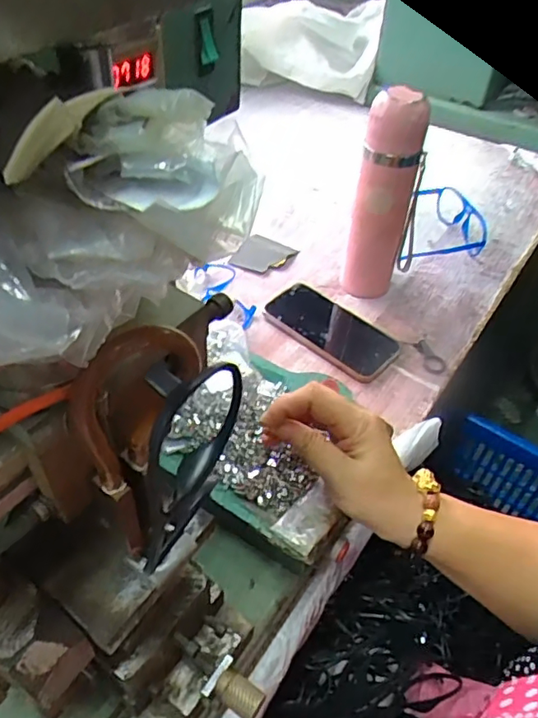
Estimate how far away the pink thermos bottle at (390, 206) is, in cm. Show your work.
Opposite edges: (404, 86), (365, 299)
Actual size parallel to the image plane ≈ 24.3 cm
Size in pixels = √((404 - 365)² + (299 - 86)²) = 217 px
Focal length ≈ 560 px
Distance from the camera = focal length · actual size / size in pixels = 560 · 24.3 / 217 = 62.7 cm
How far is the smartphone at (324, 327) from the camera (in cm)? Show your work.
Opposite edges: (277, 295), (387, 367)
Actual size parallel to the image plane ≈ 15.6 cm
Size in pixels = √((387 - 277)² + (367 - 295)²) = 131 px
Distance from the camera = focal length · actual size / size in pixels = 560 · 15.6 / 131 = 66.7 cm
